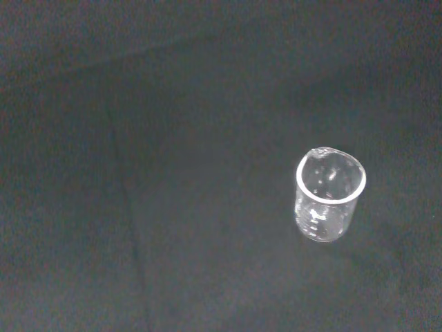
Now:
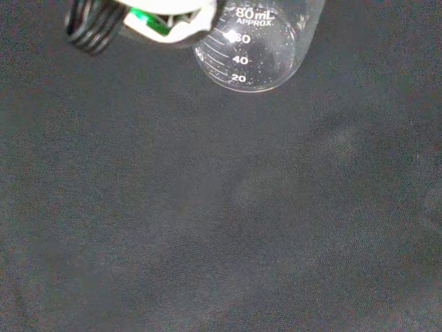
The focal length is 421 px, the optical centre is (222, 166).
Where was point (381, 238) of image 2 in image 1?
[366, 319]
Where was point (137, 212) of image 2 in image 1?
[218, 284]
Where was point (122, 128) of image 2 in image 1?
[213, 232]
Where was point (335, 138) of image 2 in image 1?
[343, 252]
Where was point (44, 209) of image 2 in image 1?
[165, 276]
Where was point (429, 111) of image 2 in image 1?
[406, 241]
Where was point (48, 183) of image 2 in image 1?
[169, 261]
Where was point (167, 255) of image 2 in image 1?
[234, 313]
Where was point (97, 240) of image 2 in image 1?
[194, 298]
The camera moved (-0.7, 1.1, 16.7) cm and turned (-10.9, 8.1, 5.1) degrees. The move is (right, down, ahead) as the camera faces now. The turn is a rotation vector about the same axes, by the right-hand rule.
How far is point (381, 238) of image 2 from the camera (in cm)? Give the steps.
Match in image 1: (366, 319)
Lens distortion: small
Corrected for the turn = (366, 319) rotated by (10.9, -8.1, -5.1) degrees = (306, 220)
Shift in x = 306 - 381 = -75 px
Pixels from centre = 306 - 222 = 84 px
Depth = (focal length * move right - pixels from centre * move ahead) / shift = (421 * (-0.7) - 84 * 16.7) / (-75) = (-294.7 - 1402.8) / (-75) = -1697.5 / (-75) = 22.6 cm
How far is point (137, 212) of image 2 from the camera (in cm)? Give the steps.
Match in image 1: (218, 284)
Lens distortion: small
Corrected for the turn = (218, 284) rotated by (10.9, -8.1, -5.1) degrees = (166, 204)
Shift in x = 166 - 137 = 29 px
Pixels from centre = 166 - 222 = -56 px
Depth = (focal length * move right - pixels from centre * move ahead) / shift = (421 * (-0.7) - (-56) * 16.7) / 29 = (-294.7 - (-935.2)) / 29 = 640.5 / 29 = 22.1 cm
